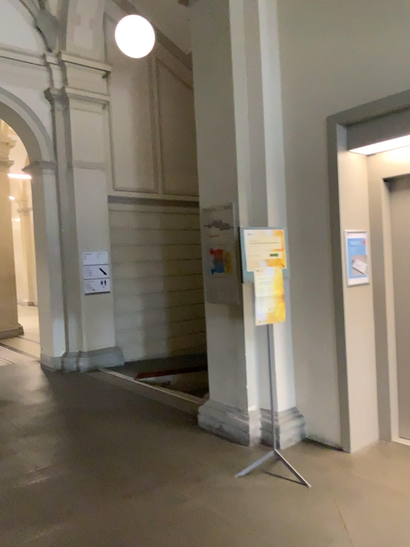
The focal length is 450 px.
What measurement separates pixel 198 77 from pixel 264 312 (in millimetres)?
2270

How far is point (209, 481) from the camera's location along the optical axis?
3.29 metres

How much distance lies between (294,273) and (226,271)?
2.00 feet

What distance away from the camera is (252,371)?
391 centimetres

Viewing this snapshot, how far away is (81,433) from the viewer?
4.28 meters

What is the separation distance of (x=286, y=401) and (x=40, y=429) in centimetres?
238

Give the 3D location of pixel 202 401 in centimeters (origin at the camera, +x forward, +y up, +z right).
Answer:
(493, -145, -1)

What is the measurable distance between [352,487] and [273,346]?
1220 millimetres

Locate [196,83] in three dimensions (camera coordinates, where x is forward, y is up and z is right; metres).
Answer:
(4.16, 1.68, -0.07)

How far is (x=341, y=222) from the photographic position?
3.59 m

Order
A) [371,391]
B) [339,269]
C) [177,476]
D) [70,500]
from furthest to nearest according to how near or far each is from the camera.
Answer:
[371,391], [339,269], [177,476], [70,500]

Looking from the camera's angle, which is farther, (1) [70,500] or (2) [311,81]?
(2) [311,81]

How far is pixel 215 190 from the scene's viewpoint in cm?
418

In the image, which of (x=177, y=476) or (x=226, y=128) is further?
(x=226, y=128)

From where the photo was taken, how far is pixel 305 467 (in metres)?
3.42

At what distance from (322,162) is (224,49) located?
138 cm

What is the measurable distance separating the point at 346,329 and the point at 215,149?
6.37ft

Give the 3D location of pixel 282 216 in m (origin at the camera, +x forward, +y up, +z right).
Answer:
(4.02, 0.46, 0.69)

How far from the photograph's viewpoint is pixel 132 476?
3404mm

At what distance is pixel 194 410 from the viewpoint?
483 centimetres

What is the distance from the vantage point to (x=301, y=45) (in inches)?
152

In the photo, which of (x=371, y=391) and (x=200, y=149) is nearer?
(x=371, y=391)

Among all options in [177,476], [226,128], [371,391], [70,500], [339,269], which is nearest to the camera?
[70,500]
